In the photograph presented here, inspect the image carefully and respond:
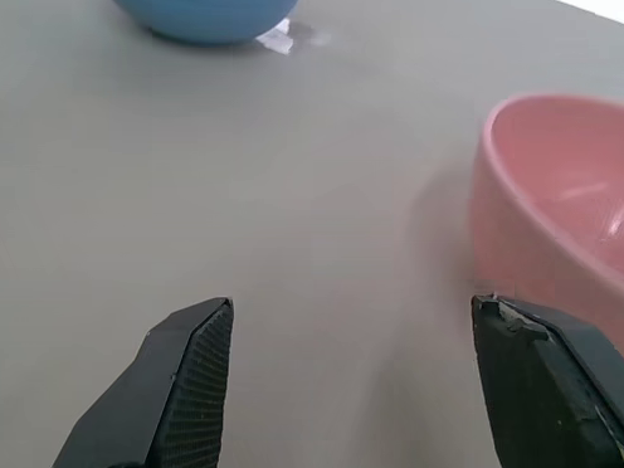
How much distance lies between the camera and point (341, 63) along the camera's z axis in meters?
0.32

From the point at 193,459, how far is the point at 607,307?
4.38 inches

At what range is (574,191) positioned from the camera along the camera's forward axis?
22.7 centimetres

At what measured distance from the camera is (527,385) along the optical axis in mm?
74

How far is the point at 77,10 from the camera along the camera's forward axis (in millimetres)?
294

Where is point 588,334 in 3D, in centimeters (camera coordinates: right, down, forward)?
(4.2, 1.5, 7.4)

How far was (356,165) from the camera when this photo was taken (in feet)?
0.77

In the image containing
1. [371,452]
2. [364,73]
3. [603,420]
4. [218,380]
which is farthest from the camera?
[364,73]

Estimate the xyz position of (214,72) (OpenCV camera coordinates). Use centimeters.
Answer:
(-5.2, -8.6, 26.9)

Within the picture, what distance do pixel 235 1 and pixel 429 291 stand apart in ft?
0.60

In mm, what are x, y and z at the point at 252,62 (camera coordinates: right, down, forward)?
(-34, -98, 289)

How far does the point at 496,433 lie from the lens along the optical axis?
0.09m

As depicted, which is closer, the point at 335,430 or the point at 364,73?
the point at 335,430

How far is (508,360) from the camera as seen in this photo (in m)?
0.08

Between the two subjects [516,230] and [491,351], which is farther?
[516,230]

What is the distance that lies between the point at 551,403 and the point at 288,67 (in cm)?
26.3

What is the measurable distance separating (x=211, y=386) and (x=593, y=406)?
5.5 centimetres

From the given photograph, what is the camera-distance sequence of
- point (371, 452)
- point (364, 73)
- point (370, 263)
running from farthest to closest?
point (364, 73), point (370, 263), point (371, 452)

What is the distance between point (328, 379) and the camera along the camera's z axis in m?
0.14

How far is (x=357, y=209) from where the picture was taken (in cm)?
21.1

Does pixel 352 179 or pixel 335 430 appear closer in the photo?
pixel 335 430
